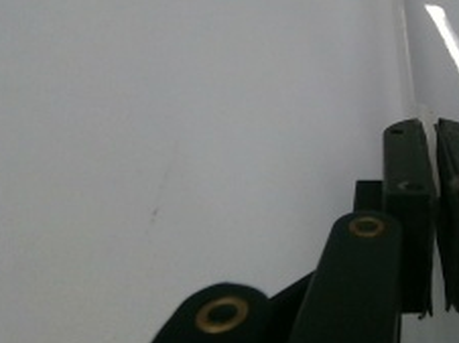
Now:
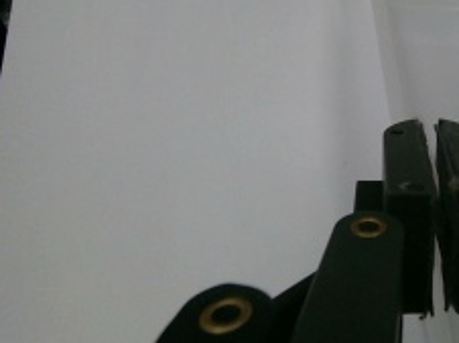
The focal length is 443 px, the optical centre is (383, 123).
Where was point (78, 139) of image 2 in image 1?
out of view
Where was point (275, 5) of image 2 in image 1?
out of view
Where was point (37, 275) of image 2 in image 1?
out of view
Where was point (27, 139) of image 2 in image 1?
out of view
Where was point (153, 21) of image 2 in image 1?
out of view
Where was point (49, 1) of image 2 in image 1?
out of view
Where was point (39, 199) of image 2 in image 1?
out of view
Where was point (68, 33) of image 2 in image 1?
out of view
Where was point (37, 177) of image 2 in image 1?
out of view
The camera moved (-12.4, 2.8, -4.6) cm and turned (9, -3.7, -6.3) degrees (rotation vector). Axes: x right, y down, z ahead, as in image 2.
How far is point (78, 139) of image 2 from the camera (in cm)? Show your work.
In image 1: out of view, so can't triangulate
Depth by eye: about 15.7 cm
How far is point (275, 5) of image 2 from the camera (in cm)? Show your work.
In image 1: out of view, so can't triangulate
Depth by eye: about 19.3 cm
